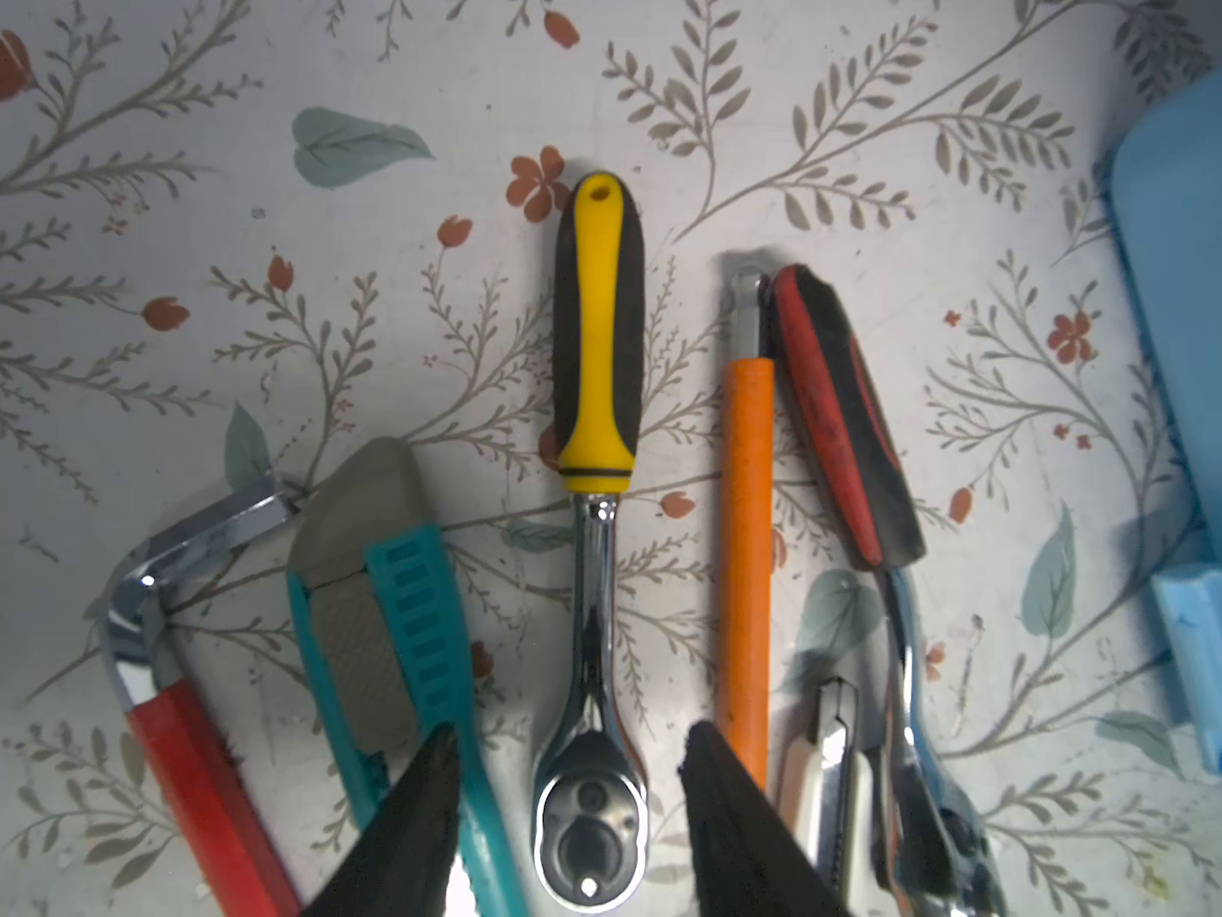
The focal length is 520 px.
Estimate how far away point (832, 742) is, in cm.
12.1
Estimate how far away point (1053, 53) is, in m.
0.14
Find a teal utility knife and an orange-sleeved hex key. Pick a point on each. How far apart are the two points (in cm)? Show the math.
Teal utility knife: pixel (369, 571), depth: about 10.8 cm
Orange-sleeved hex key: pixel (751, 367), depth: about 11.8 cm
Gap across the image: about 9.3 cm
Depth gap = 11.8 - 10.8 = 1.0 cm
Distance = sqrt(gap across the image^2 + depth gap^2) = sqrt(9.3^2 + 1.0^2) = 9.4 cm
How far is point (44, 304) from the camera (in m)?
0.12
